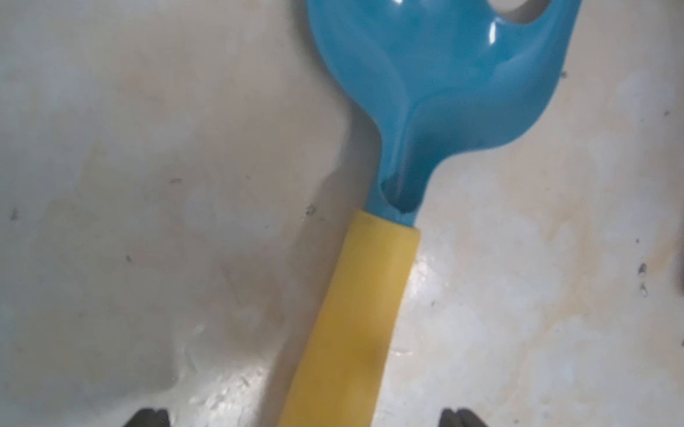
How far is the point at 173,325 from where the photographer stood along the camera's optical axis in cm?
9.6

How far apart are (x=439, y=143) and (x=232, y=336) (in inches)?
2.73

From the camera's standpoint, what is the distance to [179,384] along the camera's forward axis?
100mm

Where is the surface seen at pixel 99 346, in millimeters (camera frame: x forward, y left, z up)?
(91, 60, -31)

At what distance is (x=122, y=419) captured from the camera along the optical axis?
9.7 centimetres

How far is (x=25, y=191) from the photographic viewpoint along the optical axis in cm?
7.8

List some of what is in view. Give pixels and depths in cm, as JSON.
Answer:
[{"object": "blue fork", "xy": [435, 58], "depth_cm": 9.5}]

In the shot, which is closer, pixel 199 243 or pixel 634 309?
pixel 199 243

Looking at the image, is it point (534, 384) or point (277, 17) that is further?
point (534, 384)

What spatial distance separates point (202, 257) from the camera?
0.094m

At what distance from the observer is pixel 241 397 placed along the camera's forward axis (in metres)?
0.106

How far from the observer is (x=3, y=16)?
0.229ft

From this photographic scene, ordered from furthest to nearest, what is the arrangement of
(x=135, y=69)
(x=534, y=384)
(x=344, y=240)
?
(x=534, y=384)
(x=344, y=240)
(x=135, y=69)

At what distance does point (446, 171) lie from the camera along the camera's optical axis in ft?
0.363

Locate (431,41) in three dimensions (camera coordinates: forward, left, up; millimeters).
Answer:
(94, -20, 38)

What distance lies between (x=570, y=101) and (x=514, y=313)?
0.197 ft

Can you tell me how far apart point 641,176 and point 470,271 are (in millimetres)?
61

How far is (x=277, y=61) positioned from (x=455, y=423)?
85mm
